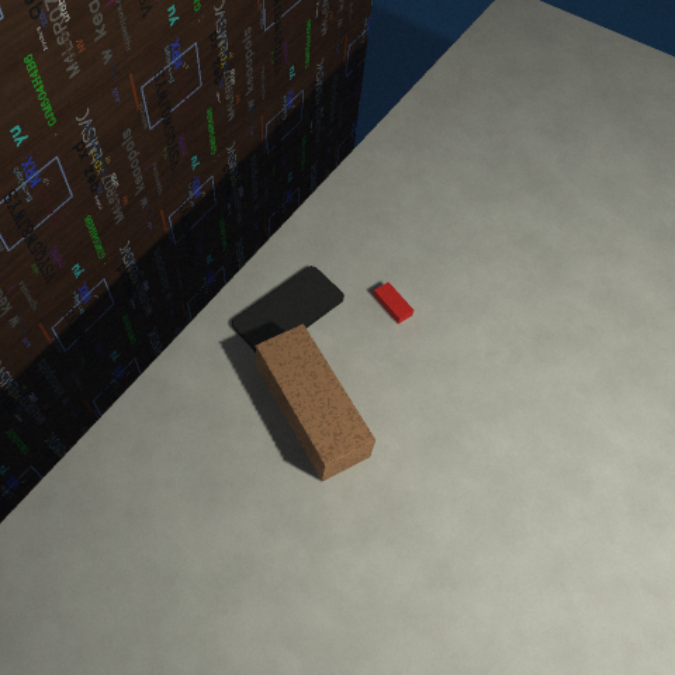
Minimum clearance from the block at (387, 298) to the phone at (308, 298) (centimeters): 4.2 cm
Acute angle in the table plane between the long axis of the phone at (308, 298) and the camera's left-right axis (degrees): 42°
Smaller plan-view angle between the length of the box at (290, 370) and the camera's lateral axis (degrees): 60°
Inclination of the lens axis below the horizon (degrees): 60°
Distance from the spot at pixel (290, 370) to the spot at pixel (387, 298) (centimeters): 20.0 cm
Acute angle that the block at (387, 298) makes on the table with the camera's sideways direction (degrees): 54°
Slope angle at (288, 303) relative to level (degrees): 0°
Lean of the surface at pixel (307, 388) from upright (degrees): 90°
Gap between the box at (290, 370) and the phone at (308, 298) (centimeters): 0.6 cm
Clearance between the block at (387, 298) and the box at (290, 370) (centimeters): 13.2 cm
